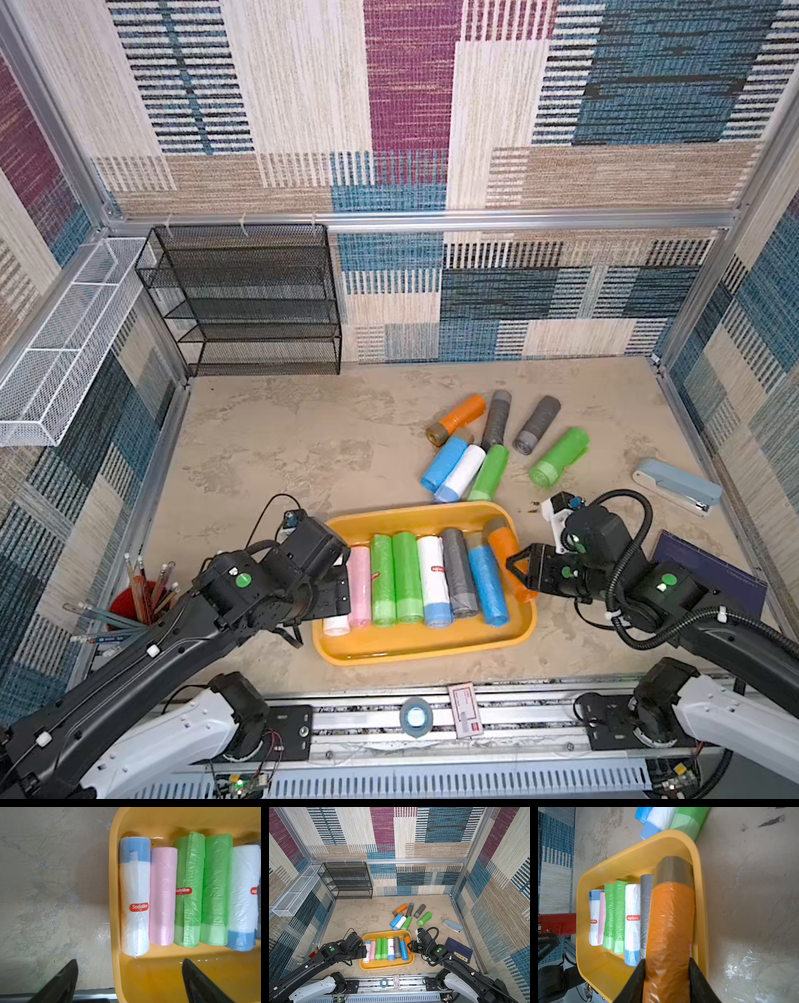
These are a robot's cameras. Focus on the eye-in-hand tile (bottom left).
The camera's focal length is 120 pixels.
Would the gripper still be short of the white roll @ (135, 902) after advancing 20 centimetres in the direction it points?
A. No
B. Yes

A

